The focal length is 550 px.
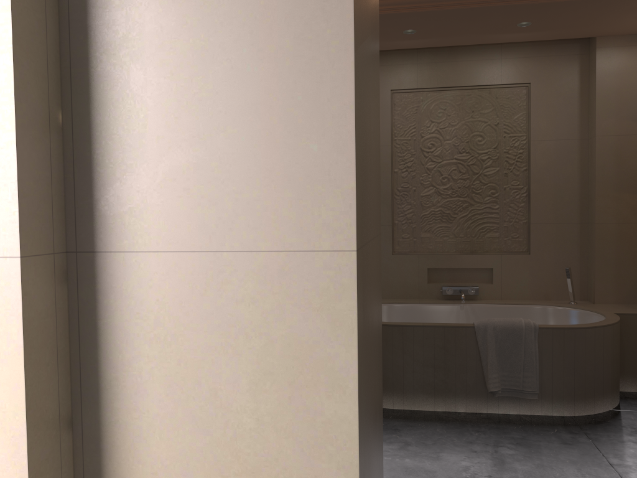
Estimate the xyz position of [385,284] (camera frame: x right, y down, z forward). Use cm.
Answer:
(55, 37, 449)

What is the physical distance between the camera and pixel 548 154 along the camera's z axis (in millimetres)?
4250

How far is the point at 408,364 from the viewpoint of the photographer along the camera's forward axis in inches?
135

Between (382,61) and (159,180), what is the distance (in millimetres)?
3856

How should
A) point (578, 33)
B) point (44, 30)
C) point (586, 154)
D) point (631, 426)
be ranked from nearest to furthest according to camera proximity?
point (44, 30) < point (631, 426) < point (578, 33) < point (586, 154)

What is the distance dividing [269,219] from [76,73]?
0.40 m

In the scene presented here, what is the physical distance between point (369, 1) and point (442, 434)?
253 centimetres

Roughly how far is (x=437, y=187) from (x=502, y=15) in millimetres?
1361

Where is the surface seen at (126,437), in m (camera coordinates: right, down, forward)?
(-0.32, 0.33, 0.91)

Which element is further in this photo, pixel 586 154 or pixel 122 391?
pixel 586 154

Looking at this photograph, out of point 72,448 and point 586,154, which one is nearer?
point 72,448

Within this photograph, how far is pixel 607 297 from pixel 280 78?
13.1 feet

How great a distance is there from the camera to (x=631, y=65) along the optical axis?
3995mm

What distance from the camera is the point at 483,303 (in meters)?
4.23

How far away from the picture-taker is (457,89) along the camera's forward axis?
4.36 m

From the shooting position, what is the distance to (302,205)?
33.2 inches

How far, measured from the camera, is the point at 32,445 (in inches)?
32.3

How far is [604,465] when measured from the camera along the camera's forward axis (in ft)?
8.69

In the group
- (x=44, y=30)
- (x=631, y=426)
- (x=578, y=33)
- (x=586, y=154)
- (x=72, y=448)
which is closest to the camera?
(x=44, y=30)

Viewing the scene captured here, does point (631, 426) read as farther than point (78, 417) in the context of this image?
Yes

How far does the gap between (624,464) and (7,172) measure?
2925mm

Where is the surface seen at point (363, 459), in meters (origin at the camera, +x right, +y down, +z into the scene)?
(0.08, 0.37, 0.93)

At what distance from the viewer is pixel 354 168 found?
0.83 metres
